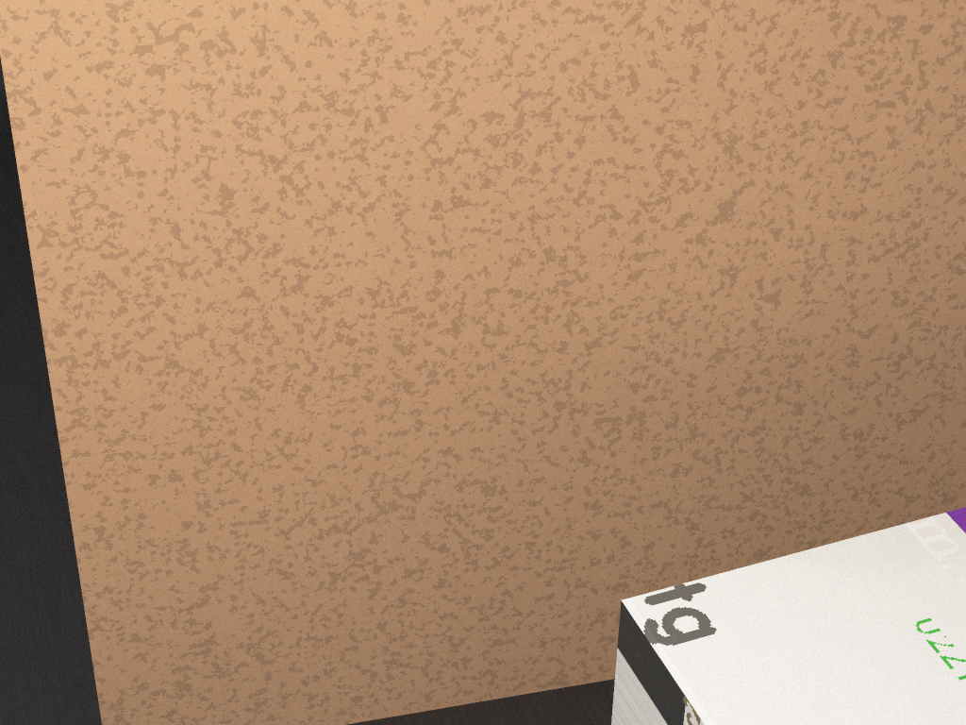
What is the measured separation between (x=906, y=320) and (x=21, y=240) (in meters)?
0.258

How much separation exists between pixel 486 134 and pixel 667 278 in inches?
1.73

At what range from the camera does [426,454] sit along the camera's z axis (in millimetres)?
310

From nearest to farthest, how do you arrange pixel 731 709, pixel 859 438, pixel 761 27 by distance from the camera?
pixel 731 709, pixel 761 27, pixel 859 438

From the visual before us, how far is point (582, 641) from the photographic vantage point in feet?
1.133

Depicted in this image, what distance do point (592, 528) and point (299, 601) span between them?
55 millimetres

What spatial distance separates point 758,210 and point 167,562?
11.6cm

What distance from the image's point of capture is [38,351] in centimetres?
44.1

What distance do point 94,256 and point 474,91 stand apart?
0.062 metres

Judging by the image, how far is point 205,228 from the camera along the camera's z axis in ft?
0.901

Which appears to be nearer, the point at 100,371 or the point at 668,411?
the point at 100,371

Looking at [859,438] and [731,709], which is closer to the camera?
[731,709]

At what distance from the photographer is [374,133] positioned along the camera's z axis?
0.893 feet

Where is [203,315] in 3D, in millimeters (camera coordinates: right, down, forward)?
(-44, -7, 283)

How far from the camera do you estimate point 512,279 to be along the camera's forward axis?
29.4 centimetres

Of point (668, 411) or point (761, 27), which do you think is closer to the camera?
point (761, 27)

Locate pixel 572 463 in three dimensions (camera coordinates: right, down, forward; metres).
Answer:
(0.016, 0.018, 0.319)

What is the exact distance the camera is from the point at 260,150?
0.269 metres

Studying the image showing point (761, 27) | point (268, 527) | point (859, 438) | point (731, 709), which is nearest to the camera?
point (731, 709)

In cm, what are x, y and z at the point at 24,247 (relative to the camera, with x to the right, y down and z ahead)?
(-12.2, -3.0, 48.0)

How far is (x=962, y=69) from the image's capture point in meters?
0.292

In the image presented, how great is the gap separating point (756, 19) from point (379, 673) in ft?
0.458

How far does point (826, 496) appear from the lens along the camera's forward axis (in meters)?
0.339
